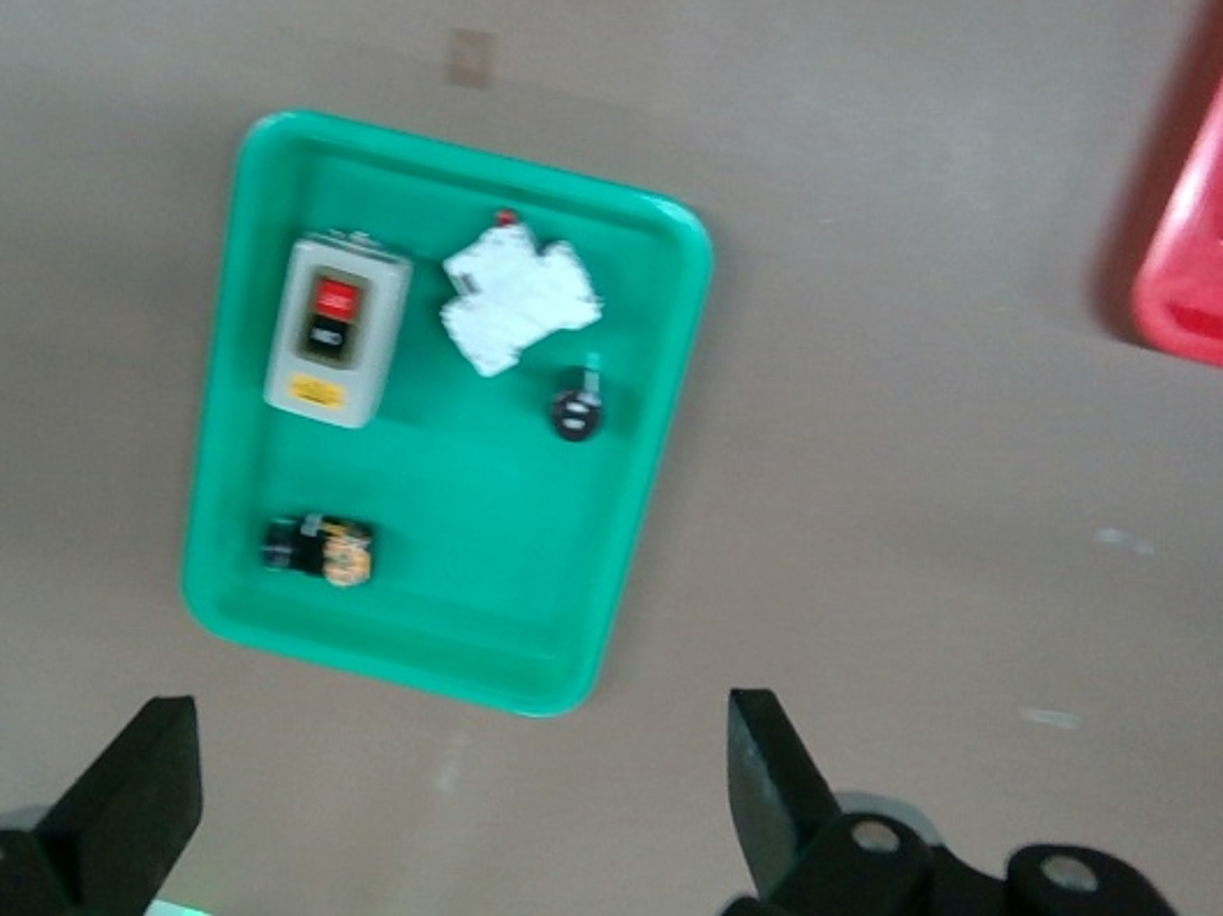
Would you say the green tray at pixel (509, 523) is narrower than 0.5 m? Yes
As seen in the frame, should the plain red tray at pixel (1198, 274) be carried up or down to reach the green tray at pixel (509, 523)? Down
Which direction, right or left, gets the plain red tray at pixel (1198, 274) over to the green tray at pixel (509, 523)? Left
